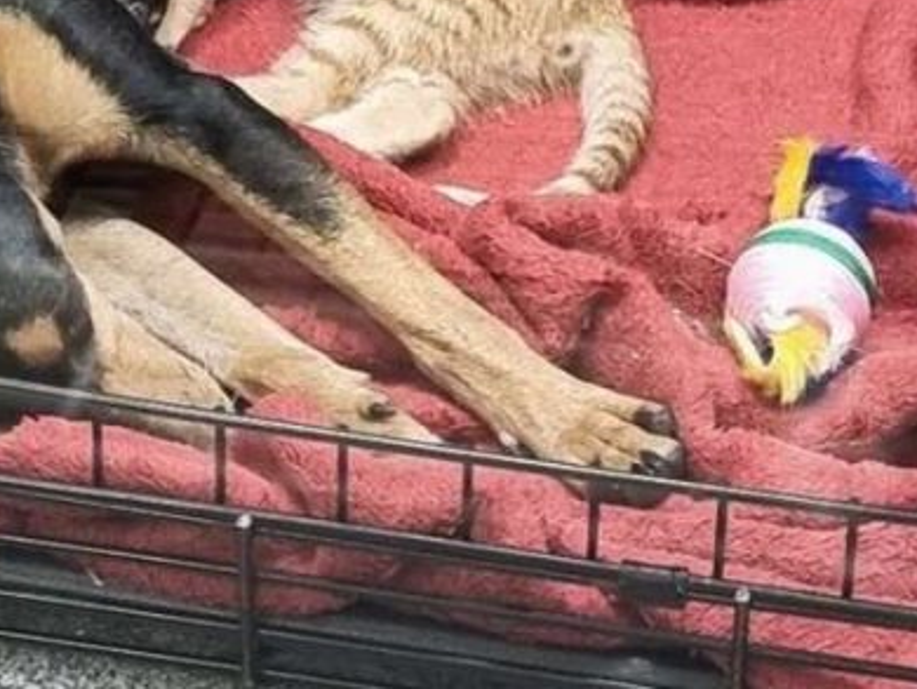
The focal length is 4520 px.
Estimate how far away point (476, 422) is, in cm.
198.4
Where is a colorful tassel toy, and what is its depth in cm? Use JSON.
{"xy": [810, 269], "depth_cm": 201.0}
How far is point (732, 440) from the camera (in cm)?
195.6
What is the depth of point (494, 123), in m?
2.12
